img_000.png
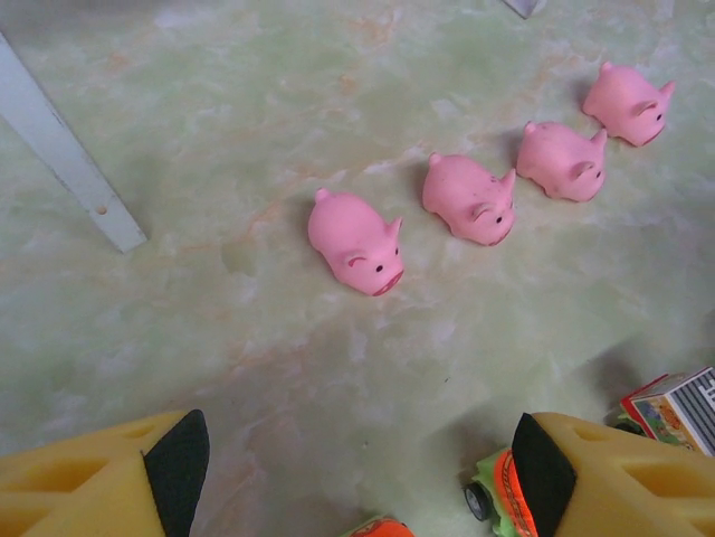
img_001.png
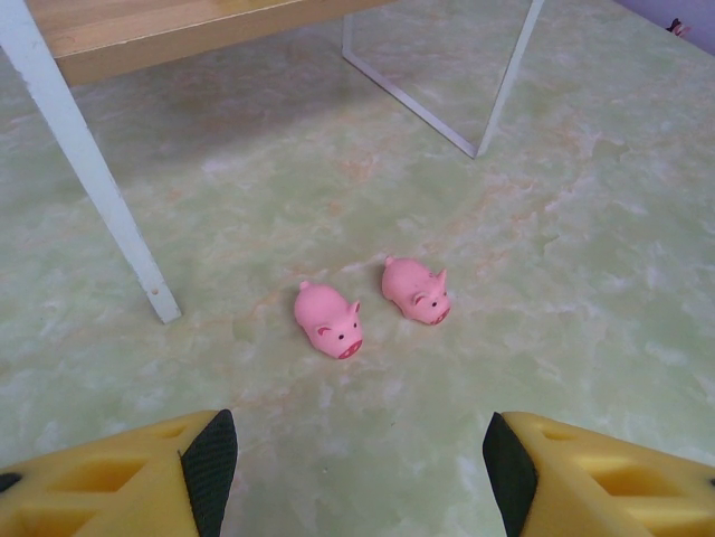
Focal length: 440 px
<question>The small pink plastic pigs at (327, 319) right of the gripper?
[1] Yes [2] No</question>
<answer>[2] No</answer>
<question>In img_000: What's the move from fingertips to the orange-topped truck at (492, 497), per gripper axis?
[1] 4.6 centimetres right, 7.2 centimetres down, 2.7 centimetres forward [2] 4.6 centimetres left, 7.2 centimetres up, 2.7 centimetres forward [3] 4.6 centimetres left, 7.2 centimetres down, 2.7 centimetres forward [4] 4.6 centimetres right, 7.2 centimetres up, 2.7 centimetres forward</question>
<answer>[1] 4.6 centimetres right, 7.2 centimetres down, 2.7 centimetres forward</answer>
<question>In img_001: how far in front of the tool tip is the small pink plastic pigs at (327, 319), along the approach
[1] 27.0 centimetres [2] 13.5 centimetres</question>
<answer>[2] 13.5 centimetres</answer>
